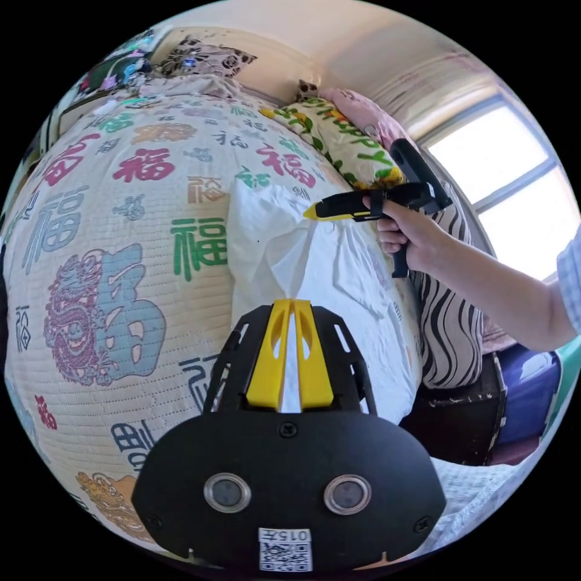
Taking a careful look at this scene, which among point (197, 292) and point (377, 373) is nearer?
point (197, 292)

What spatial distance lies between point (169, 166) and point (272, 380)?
0.40 meters

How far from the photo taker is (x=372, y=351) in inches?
14.11

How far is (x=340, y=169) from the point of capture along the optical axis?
71.9 centimetres

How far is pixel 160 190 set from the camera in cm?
20.1

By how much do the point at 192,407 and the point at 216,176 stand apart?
39.0 centimetres

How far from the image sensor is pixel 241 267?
223 mm

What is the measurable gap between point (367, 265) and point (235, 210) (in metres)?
0.39

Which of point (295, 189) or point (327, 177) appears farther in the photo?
point (327, 177)

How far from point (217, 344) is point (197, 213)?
0.665ft

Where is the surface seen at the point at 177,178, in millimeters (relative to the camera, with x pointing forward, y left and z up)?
(225, 217, 216)

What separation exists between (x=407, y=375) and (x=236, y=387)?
564 mm

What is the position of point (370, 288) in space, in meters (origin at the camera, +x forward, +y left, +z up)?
(0.428, -0.205, 0.017)

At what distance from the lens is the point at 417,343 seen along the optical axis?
0.56m

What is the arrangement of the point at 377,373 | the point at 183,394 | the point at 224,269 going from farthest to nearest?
the point at 377,373 → the point at 224,269 → the point at 183,394

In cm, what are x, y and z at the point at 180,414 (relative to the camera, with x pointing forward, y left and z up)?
(13.6, 12.7, -13.4)

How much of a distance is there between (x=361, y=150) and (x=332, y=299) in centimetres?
85.0

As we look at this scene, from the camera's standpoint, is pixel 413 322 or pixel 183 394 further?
pixel 413 322

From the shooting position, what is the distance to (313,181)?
483 millimetres

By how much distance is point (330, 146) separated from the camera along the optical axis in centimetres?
69.1

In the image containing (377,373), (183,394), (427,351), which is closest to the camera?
(183,394)

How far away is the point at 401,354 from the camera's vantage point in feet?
1.44

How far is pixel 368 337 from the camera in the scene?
0.36m
